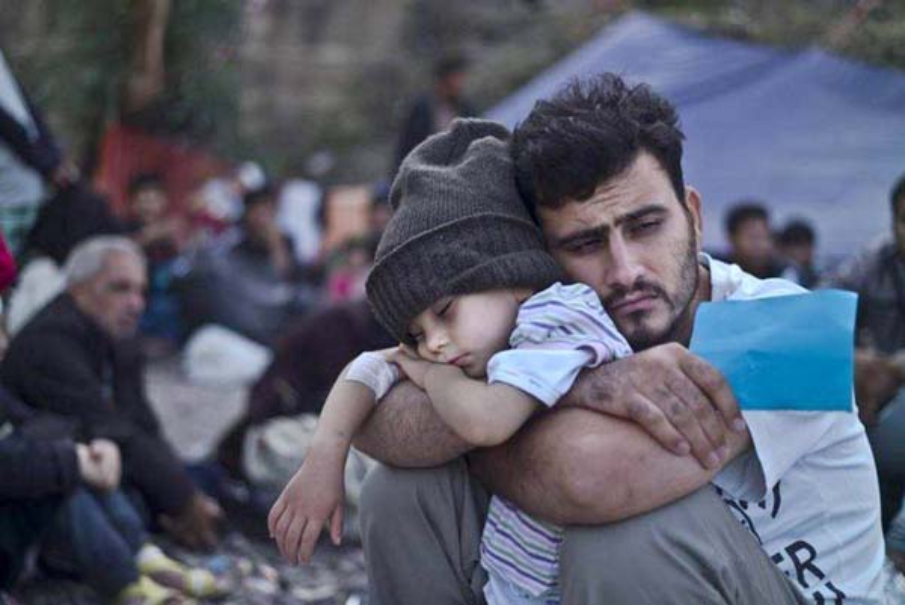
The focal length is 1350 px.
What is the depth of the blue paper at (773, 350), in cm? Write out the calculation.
Edge pixels: (689, 348), (854, 348)
Real span ≈ 30.1 cm
Apparent span = 854 − 689 = 165 px
Distance = focal length × real span / apparent span = 1350 × 30.1 / 165 = 246.3 cm
